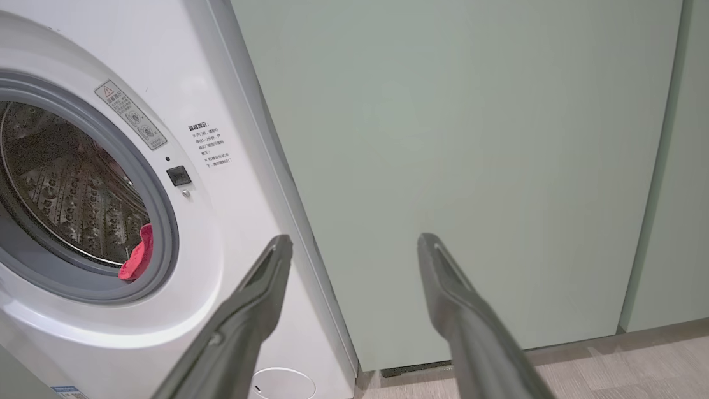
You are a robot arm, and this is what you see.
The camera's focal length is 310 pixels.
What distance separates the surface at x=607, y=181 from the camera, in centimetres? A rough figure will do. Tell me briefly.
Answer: The surface at x=607, y=181 appears at a camera distance of 38cm.
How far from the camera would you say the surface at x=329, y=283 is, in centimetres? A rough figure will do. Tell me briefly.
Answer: The surface at x=329, y=283 appears at a camera distance of 47cm.
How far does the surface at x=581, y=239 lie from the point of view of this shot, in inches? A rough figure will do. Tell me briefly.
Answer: The range from the camera to the surface at x=581, y=239 is 16in.
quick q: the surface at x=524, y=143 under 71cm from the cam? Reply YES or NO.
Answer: YES
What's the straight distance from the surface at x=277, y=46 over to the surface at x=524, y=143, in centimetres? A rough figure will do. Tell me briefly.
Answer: The direct distance between the surface at x=277, y=46 and the surface at x=524, y=143 works out to 29cm.
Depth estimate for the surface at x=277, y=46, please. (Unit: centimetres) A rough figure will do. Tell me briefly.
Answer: The z-distance from the camera to the surface at x=277, y=46 is 32cm.
